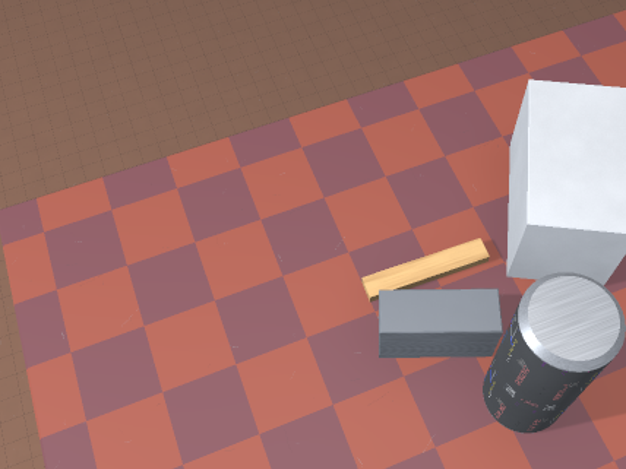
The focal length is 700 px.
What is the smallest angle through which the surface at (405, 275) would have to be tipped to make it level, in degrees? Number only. 1
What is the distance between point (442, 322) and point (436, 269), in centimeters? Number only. 7
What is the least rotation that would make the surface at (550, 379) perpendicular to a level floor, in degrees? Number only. 0
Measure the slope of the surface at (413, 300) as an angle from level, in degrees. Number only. 0
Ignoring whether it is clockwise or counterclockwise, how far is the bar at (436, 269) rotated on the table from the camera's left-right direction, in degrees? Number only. 18
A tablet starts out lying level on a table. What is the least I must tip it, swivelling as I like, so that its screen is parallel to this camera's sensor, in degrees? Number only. 29
